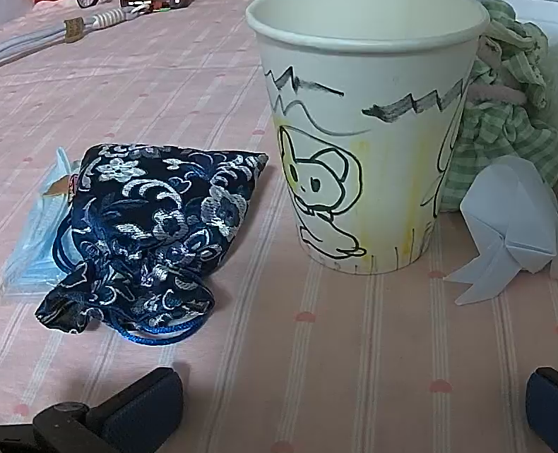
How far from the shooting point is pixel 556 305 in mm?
163

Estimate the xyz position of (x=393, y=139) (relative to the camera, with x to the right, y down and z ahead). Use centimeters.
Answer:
(3.2, -2.5, 14.7)

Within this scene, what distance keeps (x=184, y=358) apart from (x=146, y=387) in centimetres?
3.8

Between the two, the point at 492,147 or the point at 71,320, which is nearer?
the point at 71,320

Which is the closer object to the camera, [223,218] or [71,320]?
[71,320]

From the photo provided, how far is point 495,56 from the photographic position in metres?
0.184

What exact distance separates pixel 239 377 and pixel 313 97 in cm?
8.5

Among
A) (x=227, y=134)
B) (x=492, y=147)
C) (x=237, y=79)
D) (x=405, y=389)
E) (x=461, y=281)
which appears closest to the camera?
(x=405, y=389)

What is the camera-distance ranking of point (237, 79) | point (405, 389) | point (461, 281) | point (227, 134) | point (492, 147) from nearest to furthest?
point (405, 389) < point (461, 281) < point (492, 147) < point (227, 134) < point (237, 79)

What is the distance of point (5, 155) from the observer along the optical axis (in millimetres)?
287

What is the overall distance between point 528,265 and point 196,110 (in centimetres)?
20.5

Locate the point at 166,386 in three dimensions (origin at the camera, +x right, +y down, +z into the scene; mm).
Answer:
(-30, 41, 132)

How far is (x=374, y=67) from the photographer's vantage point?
130mm

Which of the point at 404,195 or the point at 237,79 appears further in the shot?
the point at 237,79

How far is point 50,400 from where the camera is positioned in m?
0.153

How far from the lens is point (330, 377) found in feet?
0.504

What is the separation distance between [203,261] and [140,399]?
68mm

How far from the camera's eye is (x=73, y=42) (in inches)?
17.82

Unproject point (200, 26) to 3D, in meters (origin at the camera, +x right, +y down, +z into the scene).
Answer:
(-0.072, -0.173, 0.435)

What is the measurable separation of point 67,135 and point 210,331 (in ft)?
0.602

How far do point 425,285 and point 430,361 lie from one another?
0.110 feet

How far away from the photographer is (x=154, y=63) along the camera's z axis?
37.1 centimetres

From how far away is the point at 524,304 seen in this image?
0.544 feet
